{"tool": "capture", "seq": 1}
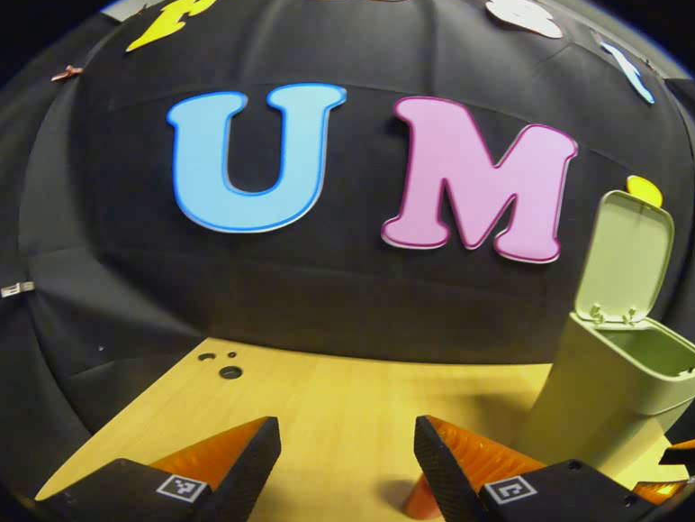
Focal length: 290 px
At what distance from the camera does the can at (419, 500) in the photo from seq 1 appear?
around 20.6 centimetres

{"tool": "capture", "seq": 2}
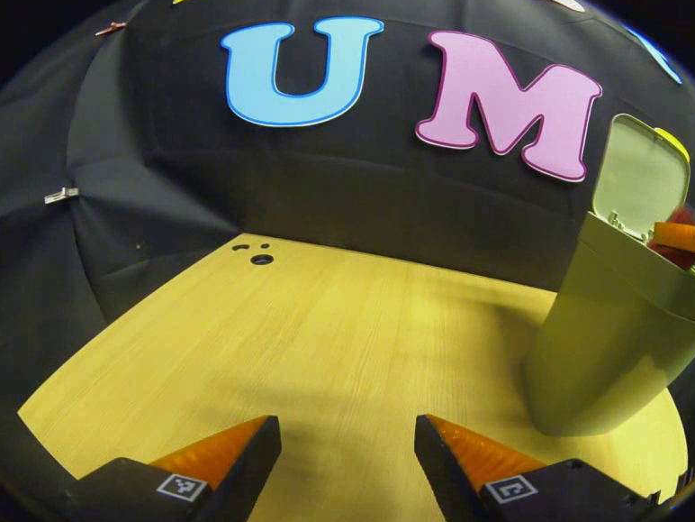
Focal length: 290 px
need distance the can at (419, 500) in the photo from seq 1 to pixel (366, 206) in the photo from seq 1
around 49.5 centimetres

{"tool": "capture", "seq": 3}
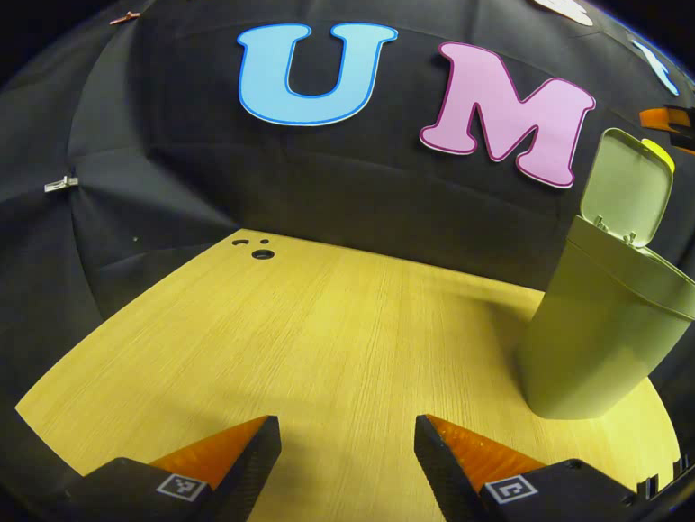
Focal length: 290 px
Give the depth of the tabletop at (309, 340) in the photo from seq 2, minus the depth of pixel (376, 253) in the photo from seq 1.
-9.3 centimetres

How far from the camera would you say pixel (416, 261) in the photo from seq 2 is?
around 67.4 centimetres

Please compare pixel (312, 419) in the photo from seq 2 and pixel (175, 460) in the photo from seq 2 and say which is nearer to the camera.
pixel (175, 460) in the photo from seq 2

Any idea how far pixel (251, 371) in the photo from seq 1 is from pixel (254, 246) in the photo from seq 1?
around 30.9 centimetres

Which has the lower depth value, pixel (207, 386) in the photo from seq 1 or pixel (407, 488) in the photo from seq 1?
pixel (407, 488) in the photo from seq 1

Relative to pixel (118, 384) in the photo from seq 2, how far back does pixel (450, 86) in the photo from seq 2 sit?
around 15.2 centimetres

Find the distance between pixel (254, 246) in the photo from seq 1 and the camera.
around 52.3 centimetres

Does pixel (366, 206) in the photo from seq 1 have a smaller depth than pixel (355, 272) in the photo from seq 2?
yes

